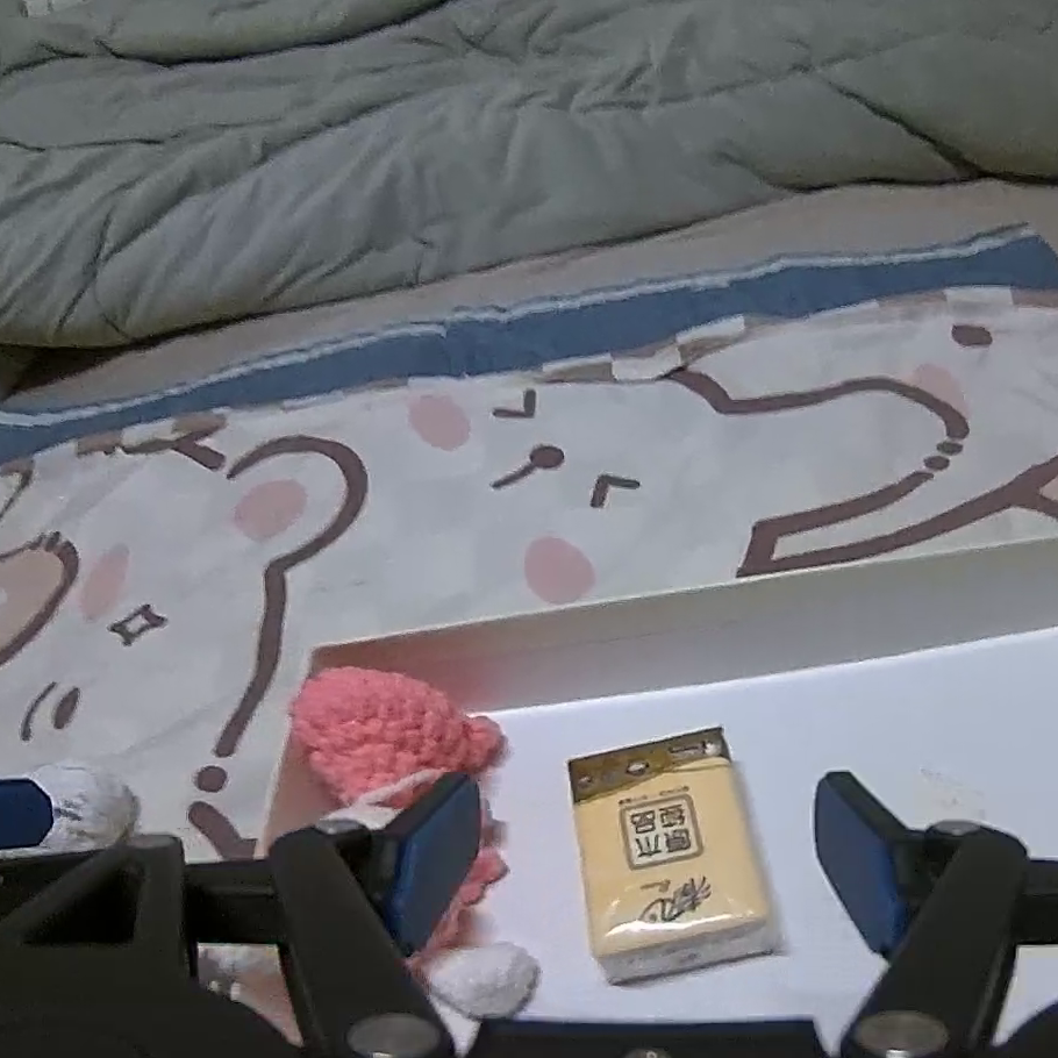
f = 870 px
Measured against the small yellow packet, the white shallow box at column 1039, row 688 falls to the right in the image.
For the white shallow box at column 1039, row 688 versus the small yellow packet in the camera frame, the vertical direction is up.
